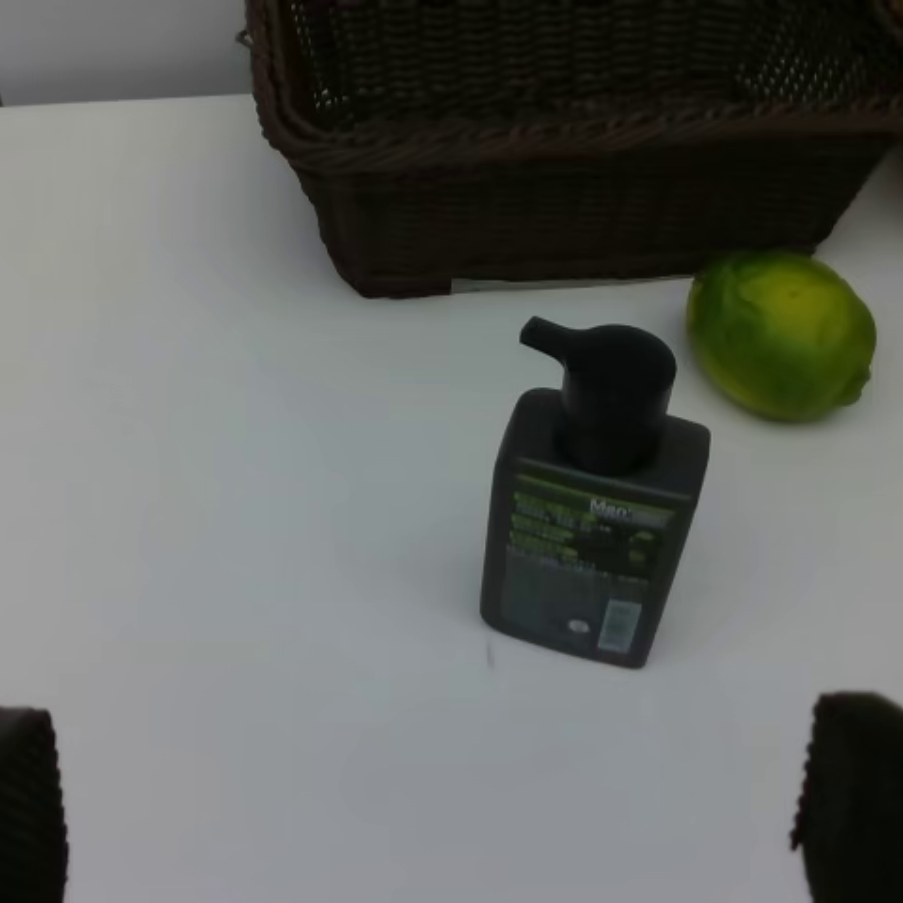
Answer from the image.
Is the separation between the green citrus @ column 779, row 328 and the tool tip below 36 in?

yes

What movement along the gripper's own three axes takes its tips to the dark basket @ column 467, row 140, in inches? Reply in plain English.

Should be 1 in to the right, 1 in up and 14 in forward.

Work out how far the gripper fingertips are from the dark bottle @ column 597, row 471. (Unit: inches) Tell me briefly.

Roughly 9 in.

